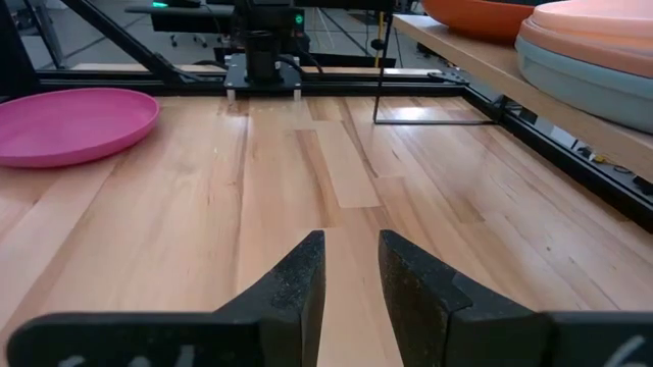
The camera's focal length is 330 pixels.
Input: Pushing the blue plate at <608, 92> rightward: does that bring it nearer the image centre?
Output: No
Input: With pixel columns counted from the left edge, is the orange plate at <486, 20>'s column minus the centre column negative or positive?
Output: Positive
